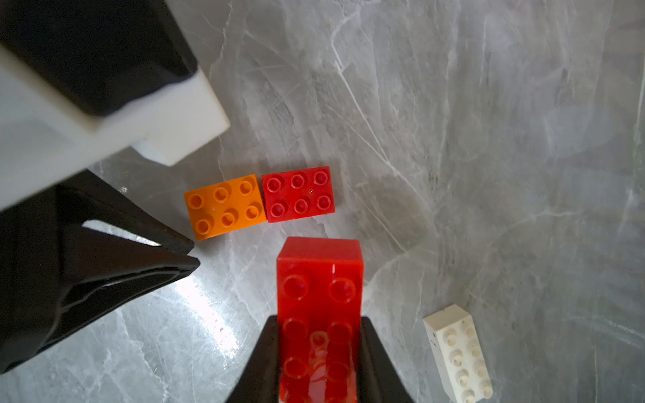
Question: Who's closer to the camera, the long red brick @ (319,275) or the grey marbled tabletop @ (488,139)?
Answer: long red brick

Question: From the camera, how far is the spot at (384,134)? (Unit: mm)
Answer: 187

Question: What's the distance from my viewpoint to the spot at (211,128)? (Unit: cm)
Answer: 7.4

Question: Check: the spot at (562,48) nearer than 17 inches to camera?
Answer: yes

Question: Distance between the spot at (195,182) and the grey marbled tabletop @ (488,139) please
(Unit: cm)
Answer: 24.6

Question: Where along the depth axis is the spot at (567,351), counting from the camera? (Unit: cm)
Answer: 21.2

